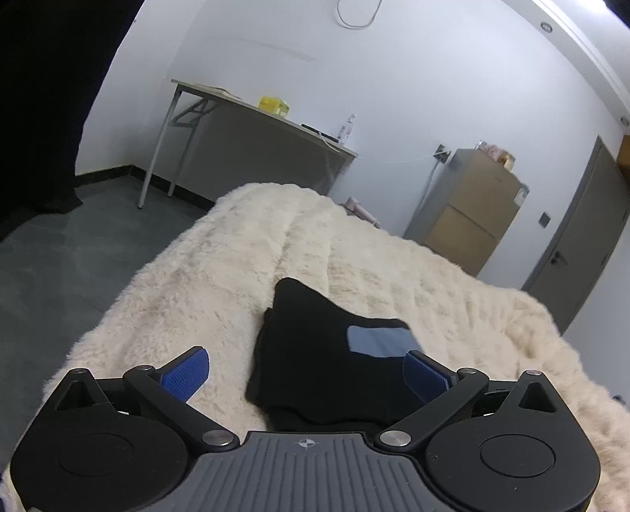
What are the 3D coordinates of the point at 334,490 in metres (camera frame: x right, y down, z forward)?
(0.004, 0.043, 0.043)

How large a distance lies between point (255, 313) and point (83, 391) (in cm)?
24.1

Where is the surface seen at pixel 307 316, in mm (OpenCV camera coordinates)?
(-9, 66, 326)

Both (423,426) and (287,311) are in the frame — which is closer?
(423,426)

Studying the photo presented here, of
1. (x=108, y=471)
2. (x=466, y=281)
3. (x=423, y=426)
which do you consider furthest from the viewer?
(x=466, y=281)

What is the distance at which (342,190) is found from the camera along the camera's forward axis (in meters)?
1.71

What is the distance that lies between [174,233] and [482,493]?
1.56 metres

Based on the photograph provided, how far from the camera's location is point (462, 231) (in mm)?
1361

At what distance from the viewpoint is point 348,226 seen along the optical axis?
0.86m

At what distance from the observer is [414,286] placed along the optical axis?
612 millimetres

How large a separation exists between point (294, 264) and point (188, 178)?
1.58m

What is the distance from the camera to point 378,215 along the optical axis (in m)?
1.75

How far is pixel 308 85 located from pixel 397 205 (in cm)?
87.8

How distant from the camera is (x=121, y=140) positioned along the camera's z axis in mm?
1490

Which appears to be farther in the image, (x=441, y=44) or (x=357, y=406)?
(x=441, y=44)

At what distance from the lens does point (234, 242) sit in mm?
403

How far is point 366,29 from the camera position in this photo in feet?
4.55

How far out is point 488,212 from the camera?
51.43 inches

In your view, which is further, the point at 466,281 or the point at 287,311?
the point at 466,281

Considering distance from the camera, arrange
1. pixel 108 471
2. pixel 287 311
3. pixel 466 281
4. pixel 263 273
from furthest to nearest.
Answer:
pixel 466 281 → pixel 263 273 → pixel 287 311 → pixel 108 471

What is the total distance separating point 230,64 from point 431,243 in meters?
1.55

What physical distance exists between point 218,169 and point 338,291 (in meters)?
1.51

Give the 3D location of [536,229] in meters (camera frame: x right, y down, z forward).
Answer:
(1.540, -0.224, 1.676)
